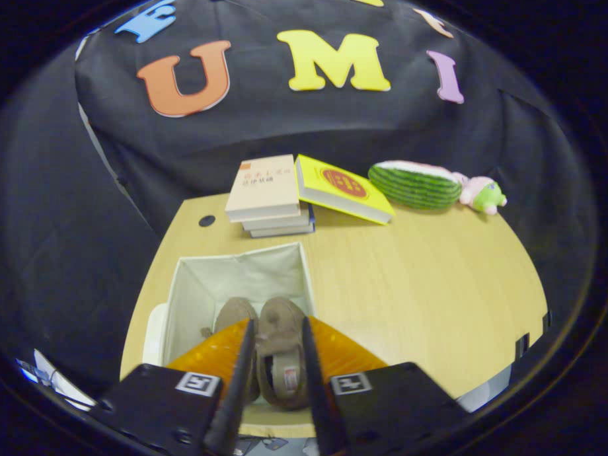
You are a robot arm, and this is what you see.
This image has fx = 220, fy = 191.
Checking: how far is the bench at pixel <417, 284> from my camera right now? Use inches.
Approx. 16.2 inches.

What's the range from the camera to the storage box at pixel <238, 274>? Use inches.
Approx. 12.9 inches.

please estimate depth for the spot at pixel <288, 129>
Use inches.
Approx. 26.2 inches.

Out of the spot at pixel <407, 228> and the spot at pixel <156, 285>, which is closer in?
The spot at pixel <156, 285>.

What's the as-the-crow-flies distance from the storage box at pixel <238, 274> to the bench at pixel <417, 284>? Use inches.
Approx. 14.4 inches.

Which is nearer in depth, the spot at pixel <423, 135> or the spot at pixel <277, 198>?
The spot at pixel <277, 198>.

